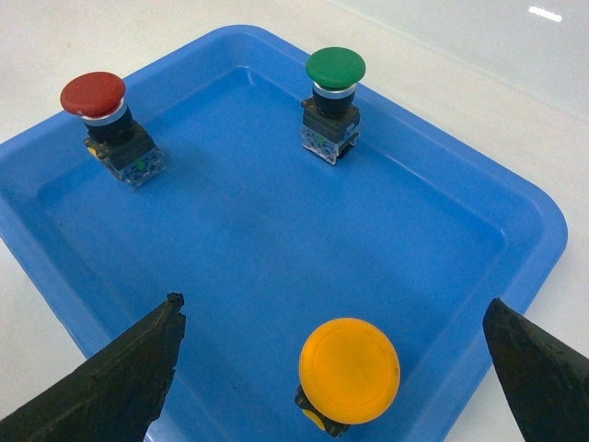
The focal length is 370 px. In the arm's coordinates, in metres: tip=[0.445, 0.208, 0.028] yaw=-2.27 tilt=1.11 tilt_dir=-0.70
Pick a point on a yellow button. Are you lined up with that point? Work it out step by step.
Yellow button: at (349, 371)
Where the gripper would land if lowered vertically: (322, 355)
Error right in the picture: about 0.010 m
Error up in the picture: about -0.006 m
Picture right, in the arm's axes = (cos(yaw), sin(yaw)) = (cos(-2.27), sin(-2.27)) = (-0.644, -0.765)
Picture up, in the arm's axes = (-sin(yaw), cos(yaw)) = (0.765, -0.644)
Move = error right * picture right + error up * picture up = 0.010 * (-0.644, -0.765) + (-0.006) * (0.765, -0.644) = (-0.011, -0.004) m
Goal = tip + move = (0.445, 0.208) + (-0.011, -0.004) = (0.434, 0.204) m
Distance to move = sqrt((-0.011)^2 + (-0.004)^2) = 0.012 m
Lined up (within 0.02 m)? 0.012 < 0.02, so yes
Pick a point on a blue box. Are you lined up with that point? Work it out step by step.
Blue box: at (515, 197)
Where the gripper would land if lowered vertically: (322, 355)
Error right in the picture: about 0.130 m
Error up in the picture: about 0.113 m
Picture right, in the arm's axes = (cos(yaw), sin(yaw)) = (cos(-2.27), sin(-2.27)) = (-0.644, -0.765)
Picture up, in the arm's axes = (-sin(yaw), cos(yaw)) = (0.765, -0.644)
Move = error right * picture right + error up * picture up = 0.130 * (-0.644, -0.765) + 0.113 * (0.765, -0.644) = (0.003, -0.172) m
Goal = tip + move = (0.445, 0.208) + (0.003, -0.172) = (0.448, 0.036) m
Distance to move = sqrt(0.003^2 + (-0.172)^2) = 0.172 m
Lined up (within 0.02 m)? 0.172 >= 0.02, so no
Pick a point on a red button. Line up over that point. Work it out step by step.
Red button: at (93, 95)
Where the gripper would land if lowered vertically: (322, 355)
Error right in the picture: about -0.134 m
Error up in the picture: about 0.147 m
Picture right, in the arm's axes = (cos(yaw), sin(yaw)) = (cos(-2.27), sin(-2.27)) = (-0.644, -0.765)
Picture up, in the arm's axes = (-sin(yaw), cos(yaw)) = (0.765, -0.644)
Move = error right * picture right + error up * picture up = -0.134 * (-0.644, -0.765) + 0.147 * (0.765, -0.644) = (0.199, 0.008) m
Goal = tip + move = (0.445, 0.208) + (0.199, 0.008) = (0.644, 0.216) m
Distance to move = sqrt(0.199^2 + 0.008^2) = 0.199 m
Lined up already (within 0.02 m)? 0.199 >= 0.02, so no
